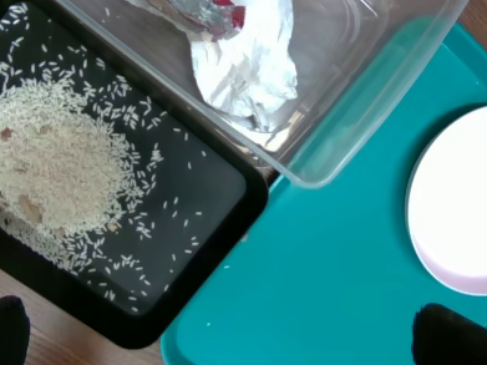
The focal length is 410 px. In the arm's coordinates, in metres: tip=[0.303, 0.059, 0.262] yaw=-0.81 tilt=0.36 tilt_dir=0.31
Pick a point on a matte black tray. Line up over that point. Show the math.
Matte black tray: at (201, 183)
Where the gripper would land: (173, 175)
Offset right in the image ≈ 0.024 m
Offset up in the image ≈ -0.008 m
Image right, in the arm's axes = (cos(yaw), sin(yaw)) = (cos(-0.81), sin(-0.81)) = (0.689, -0.724)
Image up, in the arm's axes = (-sin(yaw), cos(yaw)) = (0.724, 0.689)
Move = offset right × image right + offset up × image up = 0.024 × (0.689, -0.724) + (-0.008) × (0.724, 0.689) = (0.011, -0.023) m
New position = tip + move = (0.303, 0.059) + (0.011, -0.023) = (0.314, 0.036) m
Distance to move = √(0.011² + (-0.023)²) = 0.025 m
Lined up before moving (within 0.02 m)? 0.025 ≥ 0.02, so no
